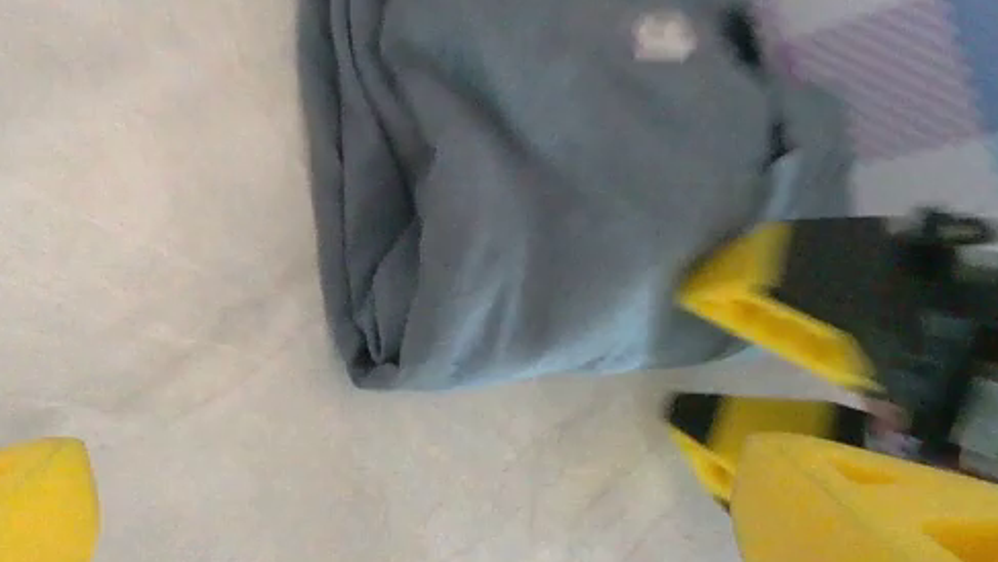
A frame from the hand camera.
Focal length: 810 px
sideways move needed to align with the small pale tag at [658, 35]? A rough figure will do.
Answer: Right: 9 centimetres.
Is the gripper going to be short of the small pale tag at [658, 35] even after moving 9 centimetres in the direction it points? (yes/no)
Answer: Yes.
